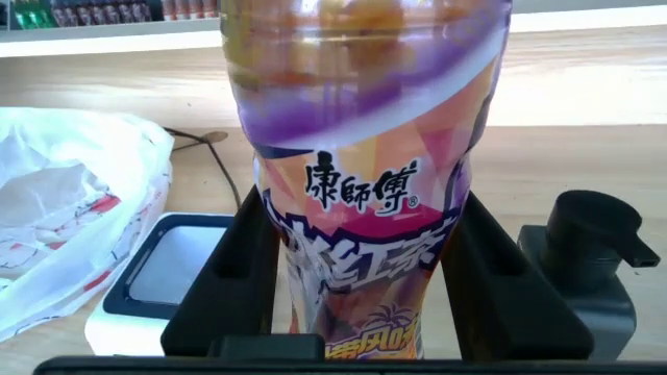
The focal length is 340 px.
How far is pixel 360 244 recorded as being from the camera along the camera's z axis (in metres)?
0.082

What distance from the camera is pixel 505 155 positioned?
0.453 meters

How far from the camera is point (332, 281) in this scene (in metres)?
0.091

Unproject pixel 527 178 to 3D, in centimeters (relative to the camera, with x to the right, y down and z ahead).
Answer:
(23.6, -1.4, 40.8)

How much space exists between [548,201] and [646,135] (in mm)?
232

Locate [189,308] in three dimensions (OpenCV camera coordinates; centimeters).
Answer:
(-3.0, 2.5, 7.2)

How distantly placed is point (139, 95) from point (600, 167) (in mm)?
710

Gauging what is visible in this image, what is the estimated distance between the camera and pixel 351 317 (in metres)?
0.100

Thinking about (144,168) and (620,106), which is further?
(620,106)

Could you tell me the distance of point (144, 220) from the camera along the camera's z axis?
359 mm

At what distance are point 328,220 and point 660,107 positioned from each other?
622 mm

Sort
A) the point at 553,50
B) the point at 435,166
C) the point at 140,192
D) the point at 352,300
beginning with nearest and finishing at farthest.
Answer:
the point at 435,166 < the point at 352,300 < the point at 140,192 < the point at 553,50

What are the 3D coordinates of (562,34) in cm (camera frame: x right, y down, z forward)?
(30.1, -20.2, 44.0)

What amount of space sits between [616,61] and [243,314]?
22.98 inches

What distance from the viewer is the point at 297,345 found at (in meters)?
0.062

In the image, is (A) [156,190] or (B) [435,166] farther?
(A) [156,190]

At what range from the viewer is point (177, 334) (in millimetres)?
67

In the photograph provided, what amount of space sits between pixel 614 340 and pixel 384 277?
13.2 centimetres

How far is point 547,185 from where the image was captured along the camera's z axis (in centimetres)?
39.4

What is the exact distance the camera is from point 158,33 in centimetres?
43.7

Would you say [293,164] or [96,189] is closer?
[293,164]

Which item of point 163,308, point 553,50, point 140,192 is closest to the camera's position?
point 163,308

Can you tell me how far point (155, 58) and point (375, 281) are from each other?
23.94 inches
